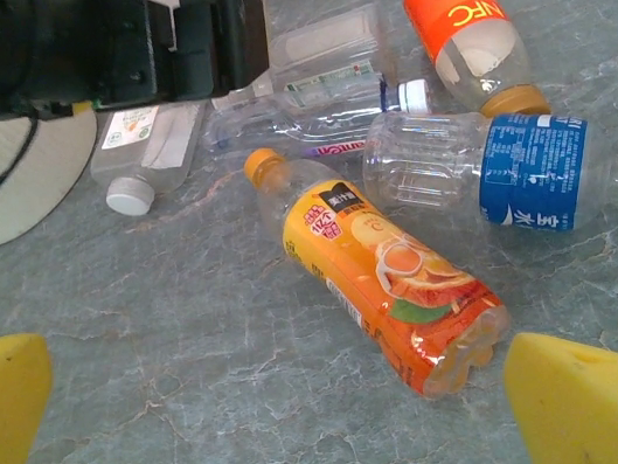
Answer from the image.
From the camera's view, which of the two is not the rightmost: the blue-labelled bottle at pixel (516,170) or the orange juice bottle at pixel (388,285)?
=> the orange juice bottle
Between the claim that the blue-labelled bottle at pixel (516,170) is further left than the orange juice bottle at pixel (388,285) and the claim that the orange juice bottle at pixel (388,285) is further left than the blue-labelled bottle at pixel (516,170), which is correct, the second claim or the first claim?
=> the second claim
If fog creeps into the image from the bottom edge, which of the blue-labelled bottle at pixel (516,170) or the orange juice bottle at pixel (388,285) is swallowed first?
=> the orange juice bottle
